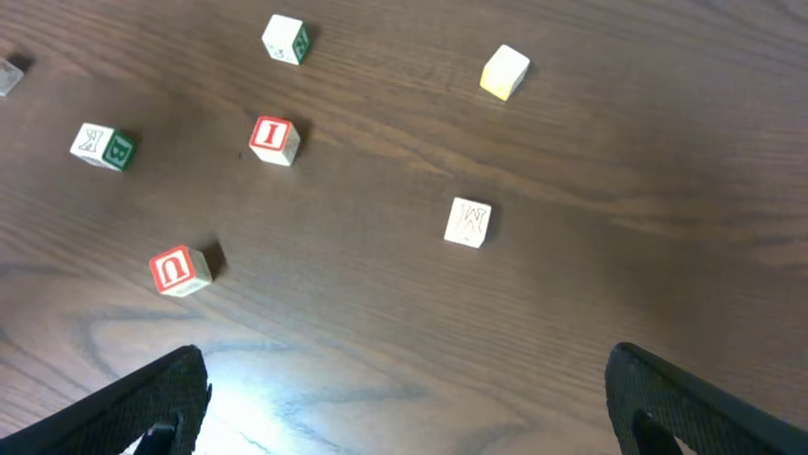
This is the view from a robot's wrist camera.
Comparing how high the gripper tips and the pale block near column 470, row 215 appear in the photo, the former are lower.
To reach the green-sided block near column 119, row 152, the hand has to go left.
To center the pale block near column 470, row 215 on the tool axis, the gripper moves 5.4 cm right and 5.7 cm down.
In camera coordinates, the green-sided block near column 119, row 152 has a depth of 36.7 cm.
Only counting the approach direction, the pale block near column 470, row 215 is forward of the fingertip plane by 22.8 cm.
